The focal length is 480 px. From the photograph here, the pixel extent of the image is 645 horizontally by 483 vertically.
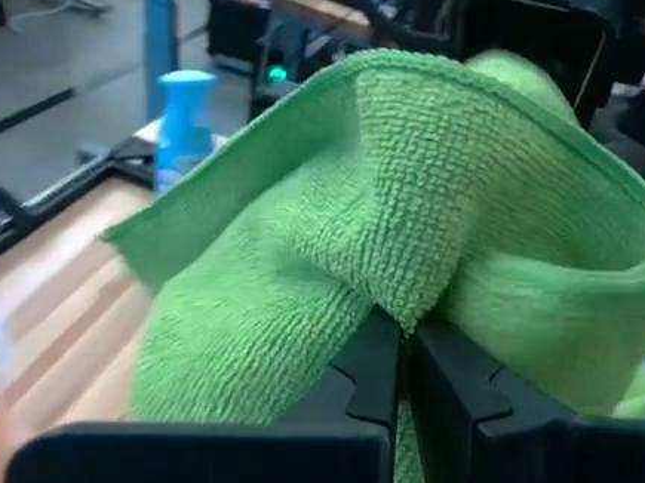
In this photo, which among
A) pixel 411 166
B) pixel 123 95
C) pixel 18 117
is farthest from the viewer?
pixel 123 95

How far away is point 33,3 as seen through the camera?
3180 millimetres

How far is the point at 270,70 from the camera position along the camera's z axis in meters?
2.179

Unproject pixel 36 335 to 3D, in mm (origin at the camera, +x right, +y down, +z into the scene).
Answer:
(-282, 94, 495)

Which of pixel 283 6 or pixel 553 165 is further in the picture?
pixel 283 6

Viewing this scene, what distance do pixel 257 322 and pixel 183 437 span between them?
7.0 centimetres

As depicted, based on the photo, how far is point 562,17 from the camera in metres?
0.145

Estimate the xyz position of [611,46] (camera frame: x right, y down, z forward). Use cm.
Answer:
(9.2, -6.2, 14.5)

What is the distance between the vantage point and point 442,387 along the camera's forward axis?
0.230 feet

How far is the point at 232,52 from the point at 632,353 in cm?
310.4

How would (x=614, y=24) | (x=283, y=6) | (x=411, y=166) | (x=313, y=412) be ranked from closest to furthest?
1. (x=313, y=412)
2. (x=411, y=166)
3. (x=614, y=24)
4. (x=283, y=6)

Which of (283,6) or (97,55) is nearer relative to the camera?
(283,6)

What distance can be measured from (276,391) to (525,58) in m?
0.137

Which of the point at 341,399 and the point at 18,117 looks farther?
the point at 18,117

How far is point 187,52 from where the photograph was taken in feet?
9.921

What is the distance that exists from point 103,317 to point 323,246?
0.487 metres

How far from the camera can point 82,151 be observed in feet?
6.856

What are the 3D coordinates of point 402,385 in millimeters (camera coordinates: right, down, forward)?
(15, 27, 89)

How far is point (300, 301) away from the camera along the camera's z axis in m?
0.102

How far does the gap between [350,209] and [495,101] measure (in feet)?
0.119

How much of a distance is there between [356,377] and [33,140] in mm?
2464

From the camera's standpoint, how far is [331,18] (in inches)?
59.28

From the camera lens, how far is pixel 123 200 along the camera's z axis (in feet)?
2.179
